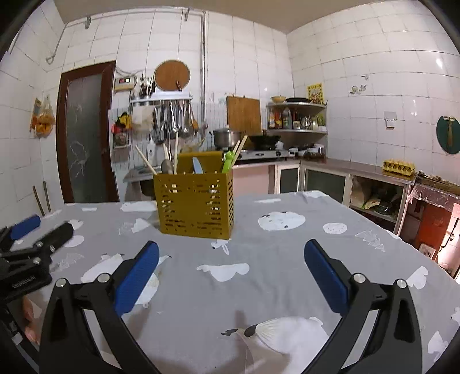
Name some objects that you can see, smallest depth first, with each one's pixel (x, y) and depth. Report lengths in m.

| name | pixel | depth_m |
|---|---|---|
| yellow utensil basket | [189, 204] | 0.331 |
| green utensil | [229, 156] | 0.354 |
| metal spoon | [167, 166] | 0.374 |
| round wooden cutting board | [166, 75] | 1.384 |
| gas stove | [245, 156] | 1.406 |
| steel cooking pot | [224, 138] | 1.440 |
| rectangular wooden cutting board | [243, 115] | 1.850 |

